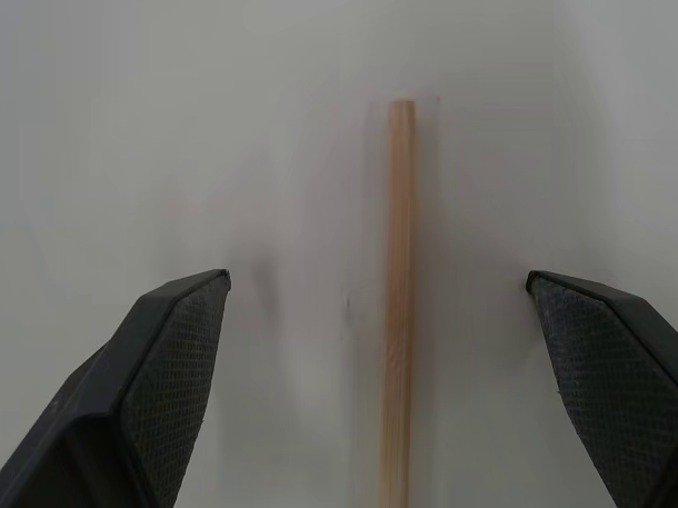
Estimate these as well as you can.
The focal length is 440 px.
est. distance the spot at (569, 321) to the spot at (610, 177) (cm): 4.4
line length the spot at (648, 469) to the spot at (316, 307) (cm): 7.1
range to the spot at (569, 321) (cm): 8.5
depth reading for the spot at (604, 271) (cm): 10.4
